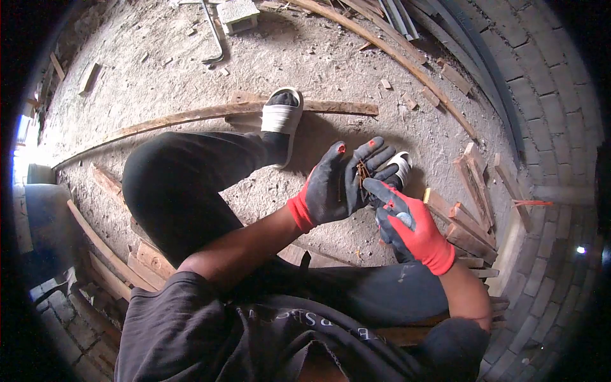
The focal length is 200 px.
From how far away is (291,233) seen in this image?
31.8 cm

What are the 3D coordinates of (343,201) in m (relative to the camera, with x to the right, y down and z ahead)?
(0.052, 0.016, 0.321)

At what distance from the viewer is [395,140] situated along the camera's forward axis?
0.77 metres

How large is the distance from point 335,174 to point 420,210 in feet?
0.47

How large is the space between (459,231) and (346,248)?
61.0 centimetres

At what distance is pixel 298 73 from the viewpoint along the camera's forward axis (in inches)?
27.22

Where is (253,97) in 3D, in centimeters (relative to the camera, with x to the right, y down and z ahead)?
(-20.9, -33.5, 61.9)

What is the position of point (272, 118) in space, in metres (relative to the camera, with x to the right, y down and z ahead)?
(-0.119, -0.221, 0.558)

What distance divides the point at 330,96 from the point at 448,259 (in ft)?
2.27

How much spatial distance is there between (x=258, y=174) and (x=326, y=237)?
0.35 metres

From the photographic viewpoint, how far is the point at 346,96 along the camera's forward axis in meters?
0.72

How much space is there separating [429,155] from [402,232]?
757 millimetres

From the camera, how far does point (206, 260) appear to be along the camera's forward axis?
0.26 meters

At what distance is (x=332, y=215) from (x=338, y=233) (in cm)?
44.0

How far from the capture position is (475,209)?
0.83 m

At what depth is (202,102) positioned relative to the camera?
0.63 metres

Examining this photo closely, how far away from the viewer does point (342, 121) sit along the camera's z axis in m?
0.72

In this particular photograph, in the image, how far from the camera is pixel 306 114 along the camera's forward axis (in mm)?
700
